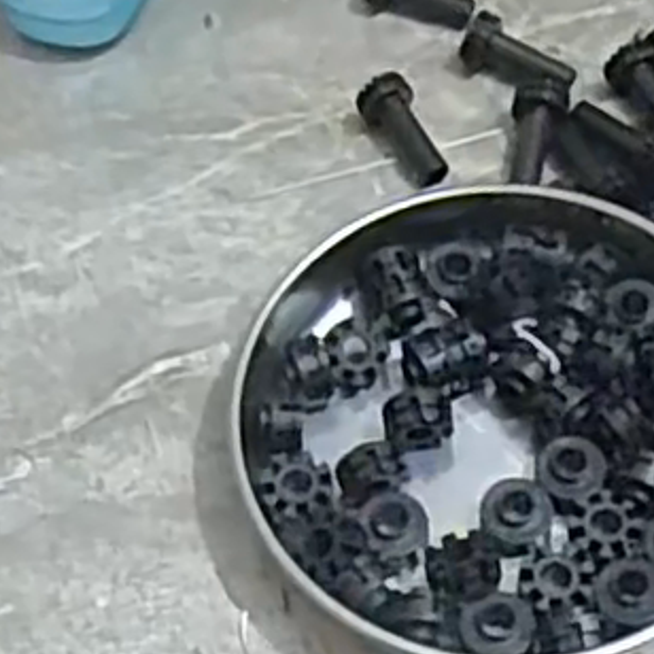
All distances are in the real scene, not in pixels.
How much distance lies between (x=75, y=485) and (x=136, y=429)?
23 millimetres

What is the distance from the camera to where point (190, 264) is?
0.394 meters

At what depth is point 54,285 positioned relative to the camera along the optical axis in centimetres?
39.3

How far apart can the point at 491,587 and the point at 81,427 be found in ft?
0.411

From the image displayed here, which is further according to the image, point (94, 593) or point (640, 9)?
point (640, 9)

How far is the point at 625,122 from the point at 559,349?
10.4cm

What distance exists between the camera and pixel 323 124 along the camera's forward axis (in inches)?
16.67

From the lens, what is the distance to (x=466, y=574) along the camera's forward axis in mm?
315

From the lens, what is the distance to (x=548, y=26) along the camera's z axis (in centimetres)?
44.1

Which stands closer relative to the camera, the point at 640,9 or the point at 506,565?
the point at 506,565

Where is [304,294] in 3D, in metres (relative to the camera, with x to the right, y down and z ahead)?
(-0.006, -0.010, 0.375)

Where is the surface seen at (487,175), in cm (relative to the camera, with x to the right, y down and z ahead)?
(5.1, -4.8, 40.1)

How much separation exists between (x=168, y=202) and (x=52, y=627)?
141mm

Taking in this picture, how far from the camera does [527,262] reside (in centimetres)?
36.2

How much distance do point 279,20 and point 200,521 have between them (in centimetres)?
19.3

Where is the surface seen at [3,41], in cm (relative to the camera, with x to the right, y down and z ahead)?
(-11.2, -9.9, 45.4)

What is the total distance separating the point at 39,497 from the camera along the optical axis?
1.157 feet

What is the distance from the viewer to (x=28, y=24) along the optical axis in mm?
441

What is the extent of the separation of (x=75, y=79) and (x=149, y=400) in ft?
0.434

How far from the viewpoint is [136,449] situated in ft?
1.178
